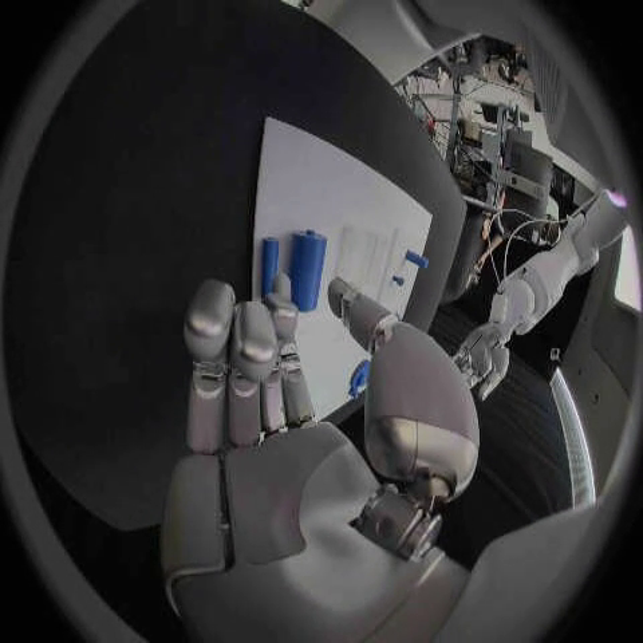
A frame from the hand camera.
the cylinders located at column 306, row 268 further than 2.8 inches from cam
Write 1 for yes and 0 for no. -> 1
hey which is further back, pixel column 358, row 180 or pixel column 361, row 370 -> Pixel column 361, row 370.
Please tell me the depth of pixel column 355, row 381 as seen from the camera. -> 14.8 inches.
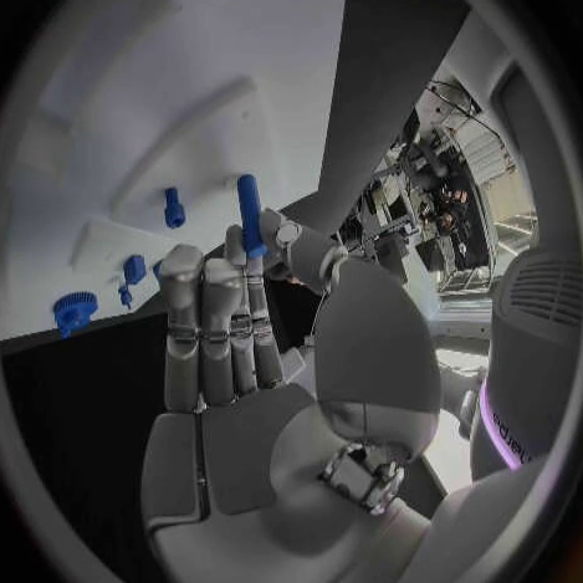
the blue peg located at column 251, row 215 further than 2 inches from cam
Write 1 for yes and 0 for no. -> 1
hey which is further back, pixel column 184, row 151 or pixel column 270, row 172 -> Pixel column 270, row 172.
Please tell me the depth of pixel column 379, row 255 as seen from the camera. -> 48.7 inches.
